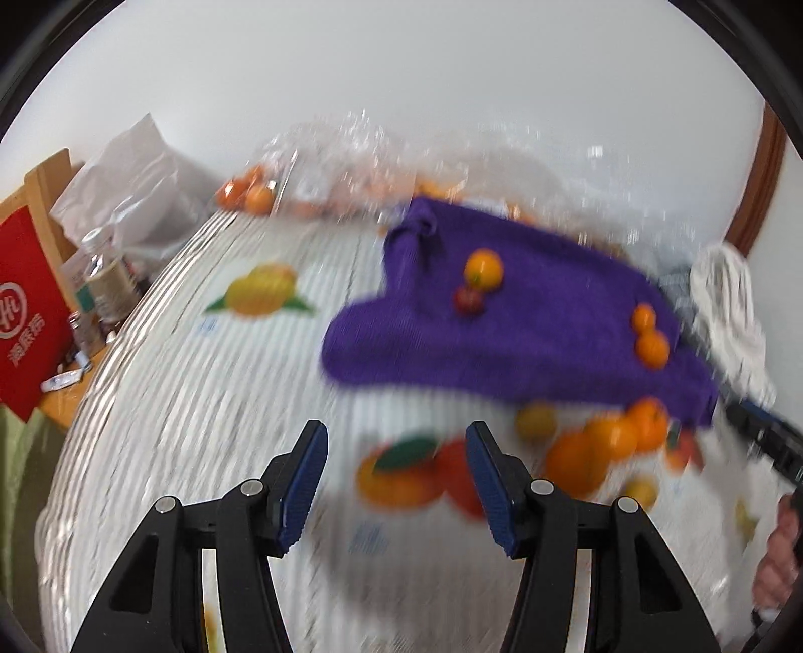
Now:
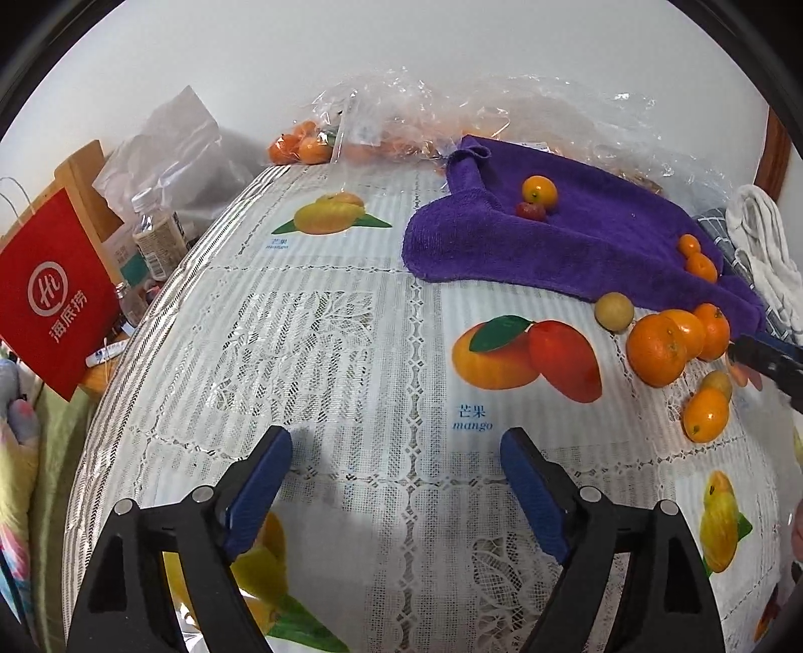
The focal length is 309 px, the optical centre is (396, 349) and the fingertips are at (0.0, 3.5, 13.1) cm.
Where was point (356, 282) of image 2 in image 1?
[274, 386]
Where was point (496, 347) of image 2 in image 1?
[401, 471]
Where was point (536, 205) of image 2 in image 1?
[475, 293]
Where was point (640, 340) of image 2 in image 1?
[558, 459]
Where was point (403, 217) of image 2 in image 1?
[332, 303]
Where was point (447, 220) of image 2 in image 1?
[366, 332]
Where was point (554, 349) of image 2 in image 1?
[462, 470]
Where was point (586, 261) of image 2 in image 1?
[515, 369]
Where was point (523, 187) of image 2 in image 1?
[465, 267]
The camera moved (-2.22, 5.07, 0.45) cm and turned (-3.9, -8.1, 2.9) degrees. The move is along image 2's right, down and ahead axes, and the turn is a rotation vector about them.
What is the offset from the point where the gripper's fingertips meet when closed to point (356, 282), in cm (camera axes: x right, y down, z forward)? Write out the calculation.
In image 1: (274, 386)
Lens distortion: small
With the camera's turn undone = (274, 386) rotated by (3.9, 8.1, -2.9) degrees = (324, 368)
Parallax in y = 368 - 282 = 86 px
Pixels from centre = 368 - 349 = 19 px
Depth = (focal length * move down - pixels from centre * move ahead) / parallax = (309 * 5.07 - 19 * 0.45) / 86 = (1566.63 - 8.55) / 86 = 1558.08 / 86 = 18.1 cm
Right of the camera = (x - centre x) * depth / focal length = (356 - 396) * 18.1 / 309 = -2.3 cm
Down from the camera = (y - centre y) * depth / focal length = (282 - 349) * 18.1 / 309 = -3.9 cm
From the fingertips = (right, down, depth) - fingertips = (-2.3, -3.9, 18.1) - (0.0, 3.5, 13.1) = (-2.3, -7.4, 5.0) cm
Is that point where the fingertips would close? no
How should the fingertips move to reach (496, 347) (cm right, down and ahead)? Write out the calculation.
In image 1: (401, 471)
Lens distortion: small
With the camera's turn undone = (401, 471) rotated by (3.9, 8.1, -2.9) degrees = (450, 447)
Parallax in y = 447 - 347 = 100 px
Pixels from centre = 447 - 349 = 98 px
Depth = (focal length * move down - pixels from centre * move ahead) / parallax = (309 * 5.07 - 98 * 0.45) / 100 = (1566.63 - 44.1) / 100 = 1522.53 / 100 = 15.2 cm
Right of the camera = (x - centre x) * depth / focal length = (496 - 396) * 15.2 / 309 = 4.9 cm
Down from the camera = (y - centre y) * depth / focal length = (347 - 349) * 15.2 / 309 = -0.1 cm
From the fingertips = (right, down, depth) - fingertips = (4.9, -0.1, 15.2) - (0.0, 3.5, 13.1) = (4.9, -3.6, 2.1) cm
Is that point where the fingertips would close? no
